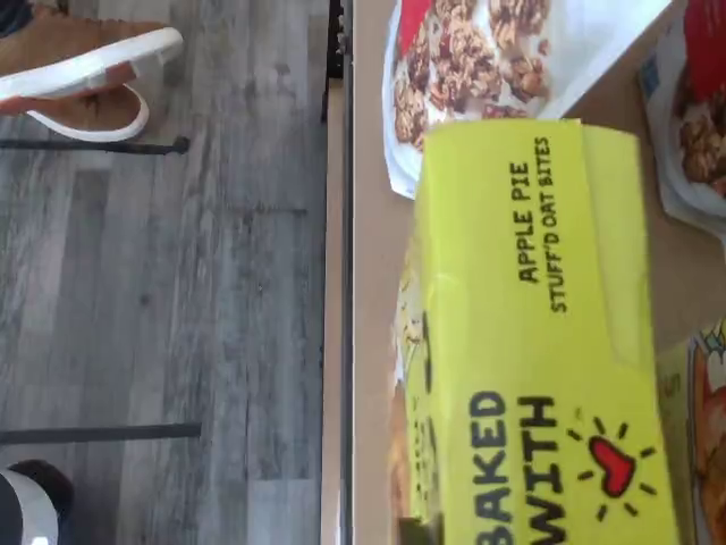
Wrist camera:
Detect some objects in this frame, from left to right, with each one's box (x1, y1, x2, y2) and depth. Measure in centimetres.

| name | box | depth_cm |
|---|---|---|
| brown shoe | [0, 6, 183, 114] | 99.2 |
| brown shoe | [27, 86, 149, 142] | 110.3 |
| white granola bag | [382, 0, 670, 198] | 24.9 |
| white granola bag | [640, 15, 726, 244] | 30.3 |

